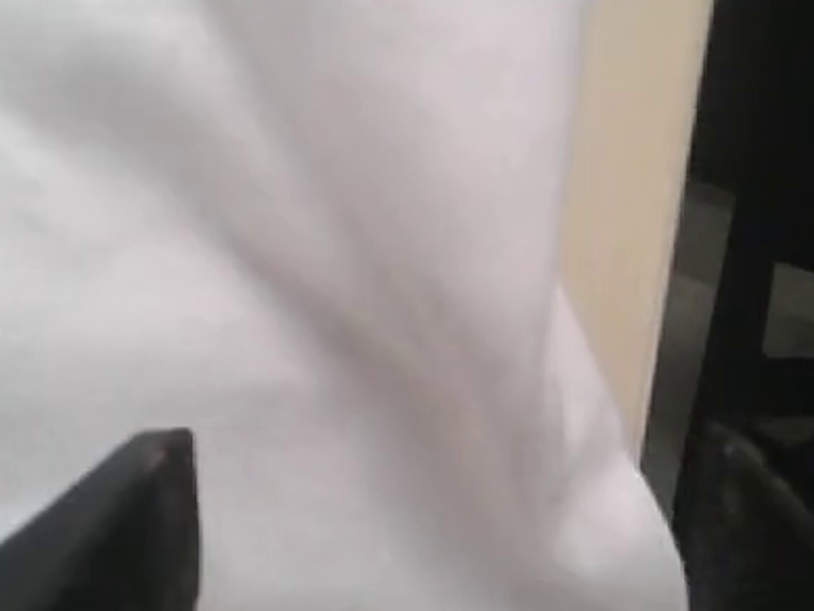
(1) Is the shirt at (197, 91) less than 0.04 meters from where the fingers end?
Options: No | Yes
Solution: No
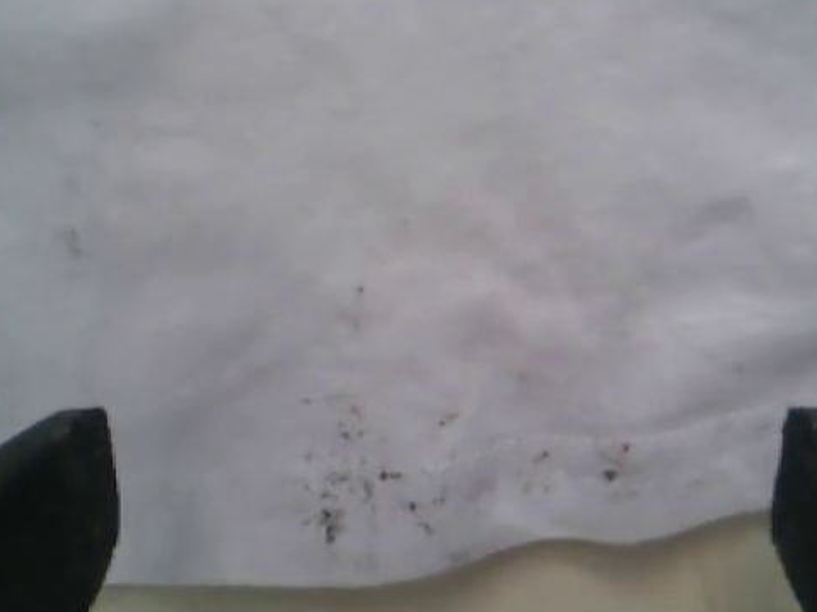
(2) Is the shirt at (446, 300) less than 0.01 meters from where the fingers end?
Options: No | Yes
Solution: No
